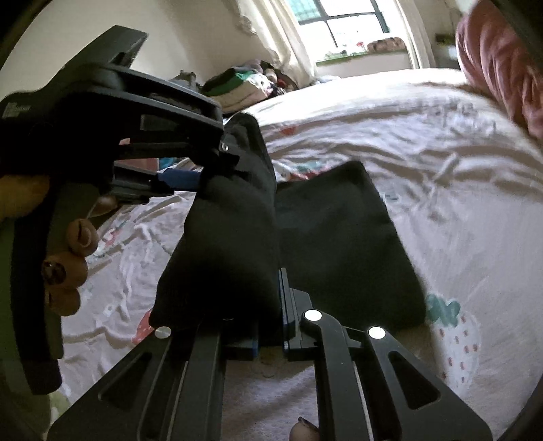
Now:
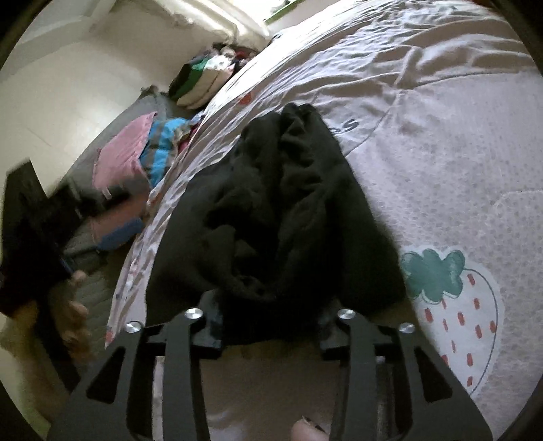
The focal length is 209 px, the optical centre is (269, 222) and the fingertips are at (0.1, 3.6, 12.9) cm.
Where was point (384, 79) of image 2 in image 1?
[425, 172]
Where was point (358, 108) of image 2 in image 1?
[400, 186]
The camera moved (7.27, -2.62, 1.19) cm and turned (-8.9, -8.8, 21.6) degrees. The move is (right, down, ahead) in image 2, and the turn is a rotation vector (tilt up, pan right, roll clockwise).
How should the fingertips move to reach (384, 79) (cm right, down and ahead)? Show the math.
In image 1: (425, 172)
Lens distortion: too large to triangulate
Depth: about 15.1 cm
Right of the camera: about 11.7 cm
Down from the camera: about -14.6 cm
From the fingertips = (right, down, depth) - fingertips = (11.7, -14.6, 15.1) - (0.1, 3.6, 12.9) = (11.6, -18.2, 2.2) cm
Between the fingers? no
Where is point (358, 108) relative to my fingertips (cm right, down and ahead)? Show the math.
In image 1: (400, 186)
Lens distortion: too large to triangulate
Depth: about 17.0 cm
Right of the camera: about 8.8 cm
Down from the camera: about -11.3 cm
From the fingertips = (right, down, depth) - fingertips = (8.8, -11.3, 17.0) - (0.1, 3.6, 12.9) = (8.7, -14.9, 4.1) cm
Between the fingers? no
